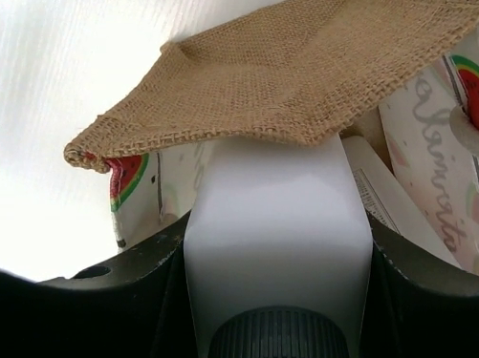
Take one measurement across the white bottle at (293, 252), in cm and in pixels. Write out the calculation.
Actual size ~ 4.4 cm
Edge pixels: (183, 252), (371, 253)
Size in the image = sqrt((371 - 183)**2 + (253 - 252)**2) = 188 px
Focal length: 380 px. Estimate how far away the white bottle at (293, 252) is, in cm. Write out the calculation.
Depth = focal length * actual size / size in the image = 380 * 4.4 / 188 = 8.9 cm
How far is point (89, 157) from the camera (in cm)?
10.6
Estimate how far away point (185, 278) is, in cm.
8.9
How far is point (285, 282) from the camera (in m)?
0.088
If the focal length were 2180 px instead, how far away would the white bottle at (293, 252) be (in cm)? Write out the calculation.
Depth = focal length * actual size / size in the image = 2180 * 4.4 / 188 = 51.0 cm
